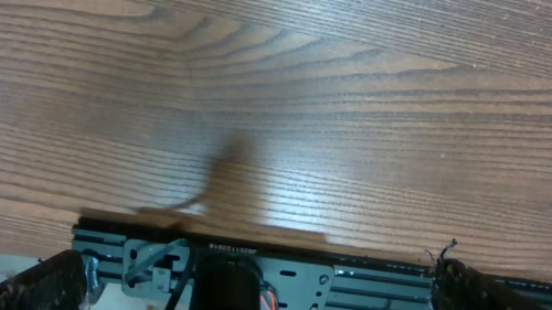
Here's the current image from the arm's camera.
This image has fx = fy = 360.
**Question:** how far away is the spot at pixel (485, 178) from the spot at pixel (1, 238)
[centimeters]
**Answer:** about 48.1 cm

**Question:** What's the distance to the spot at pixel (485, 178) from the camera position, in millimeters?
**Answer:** about 349 mm

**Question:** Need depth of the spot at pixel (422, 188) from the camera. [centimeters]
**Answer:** about 35.0 cm

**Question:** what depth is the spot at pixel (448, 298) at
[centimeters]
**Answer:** about 9.1 cm

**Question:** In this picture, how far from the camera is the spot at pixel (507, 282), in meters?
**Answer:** about 0.395 m

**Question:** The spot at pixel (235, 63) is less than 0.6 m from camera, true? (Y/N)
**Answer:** Y

